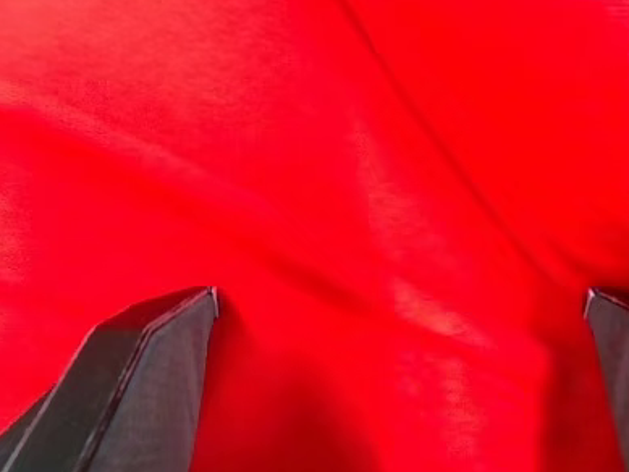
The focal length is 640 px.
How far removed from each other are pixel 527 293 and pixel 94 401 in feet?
0.218

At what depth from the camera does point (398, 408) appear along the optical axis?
0.324 feet

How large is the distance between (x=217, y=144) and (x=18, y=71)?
0.031m

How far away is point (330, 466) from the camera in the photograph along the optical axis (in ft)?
0.317

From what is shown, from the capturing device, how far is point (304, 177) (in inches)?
3.96

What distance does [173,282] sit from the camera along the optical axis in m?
0.099

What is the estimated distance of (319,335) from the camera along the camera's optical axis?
3.96 inches

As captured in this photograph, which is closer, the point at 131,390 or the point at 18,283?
the point at 131,390

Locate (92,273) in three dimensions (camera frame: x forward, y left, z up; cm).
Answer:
(9.8, 3.3, -0.6)

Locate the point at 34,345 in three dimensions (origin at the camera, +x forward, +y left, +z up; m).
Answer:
(0.095, 0.040, -0.016)

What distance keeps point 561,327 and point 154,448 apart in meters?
0.064

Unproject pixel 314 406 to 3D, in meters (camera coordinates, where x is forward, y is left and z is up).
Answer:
(0.099, 0.000, -0.027)

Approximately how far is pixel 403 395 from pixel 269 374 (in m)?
0.021

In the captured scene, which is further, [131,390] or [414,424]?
[414,424]

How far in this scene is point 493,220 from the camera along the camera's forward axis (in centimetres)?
10.1

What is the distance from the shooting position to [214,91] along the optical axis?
0.326 feet

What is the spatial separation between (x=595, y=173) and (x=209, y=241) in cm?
5.7

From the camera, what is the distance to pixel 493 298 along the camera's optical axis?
10.0 cm

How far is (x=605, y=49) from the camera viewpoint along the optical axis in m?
0.073

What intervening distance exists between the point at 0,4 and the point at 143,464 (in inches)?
2.87

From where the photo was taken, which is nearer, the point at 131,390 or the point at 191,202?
the point at 131,390
